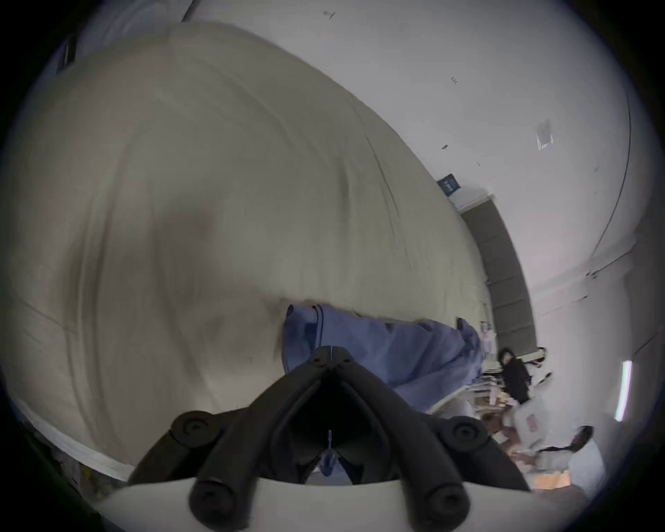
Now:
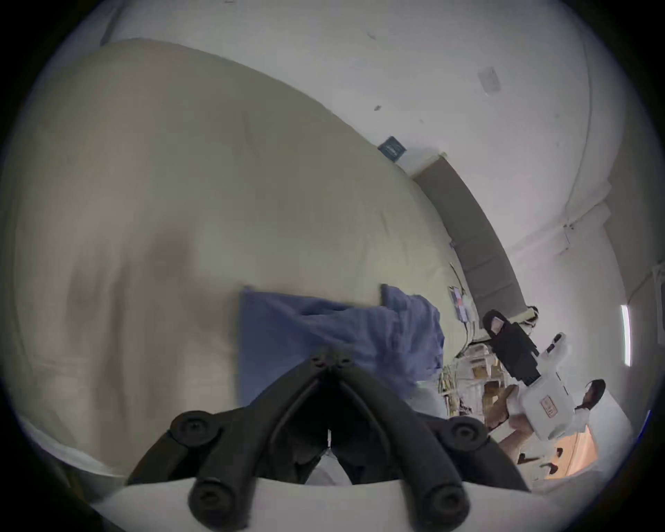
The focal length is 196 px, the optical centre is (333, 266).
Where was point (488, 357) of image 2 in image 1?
[493, 389]
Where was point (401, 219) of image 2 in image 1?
[459, 260]
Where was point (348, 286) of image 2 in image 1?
[443, 317]
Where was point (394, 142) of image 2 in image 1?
[451, 179]
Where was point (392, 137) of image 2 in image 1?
[451, 174]
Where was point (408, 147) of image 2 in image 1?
[463, 185]
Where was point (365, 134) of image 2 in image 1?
[429, 167]
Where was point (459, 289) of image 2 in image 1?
[487, 324]
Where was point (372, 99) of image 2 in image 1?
[441, 137]
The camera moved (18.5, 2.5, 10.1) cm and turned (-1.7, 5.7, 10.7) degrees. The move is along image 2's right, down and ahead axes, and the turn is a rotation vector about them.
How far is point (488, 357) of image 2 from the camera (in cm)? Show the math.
Match in image 1: (493, 389)
Lens distortion: too large to triangulate
Estimated depth ≈ 108.2 cm
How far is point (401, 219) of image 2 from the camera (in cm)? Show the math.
Match in image 1: (459, 260)
Lens distortion: too large to triangulate
Estimated depth ≈ 60.2 cm
